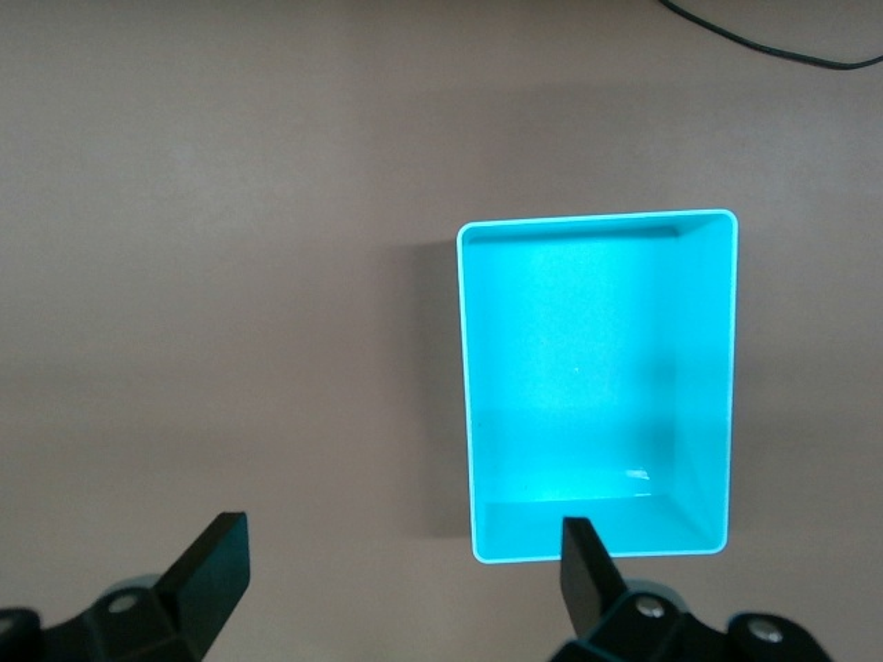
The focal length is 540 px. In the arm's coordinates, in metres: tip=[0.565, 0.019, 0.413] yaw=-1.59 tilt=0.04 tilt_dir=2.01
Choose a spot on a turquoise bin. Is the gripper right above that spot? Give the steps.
Turquoise bin: at (599, 317)
Spot straight below the gripper: (444, 337)
Offset right in the picture ~ 0.167 m
Offset up in the picture ~ 0.019 m
Picture right, in the arm's axes = (cos(yaw), sin(yaw)) = (cos(-1.59), sin(-1.59)) = (-0.019, -1.000)
Picture up, in the arm's axes = (-sin(yaw), cos(yaw)) = (1.000, -0.019)
Move = offset right * picture right + offset up * picture up = 0.167 * (-0.019, -1.000) + 0.019 * (1.000, -0.019) = (0.016, -0.167) m
Target = tip + move = (0.565, 0.019) + (0.016, -0.167) = (0.581, -0.148) m
Distance to move = sqrt(0.016**2 + (-0.167)**2) = 0.168 m
Lined up (within 0.02 m)? 0.168 >= 0.02, so no
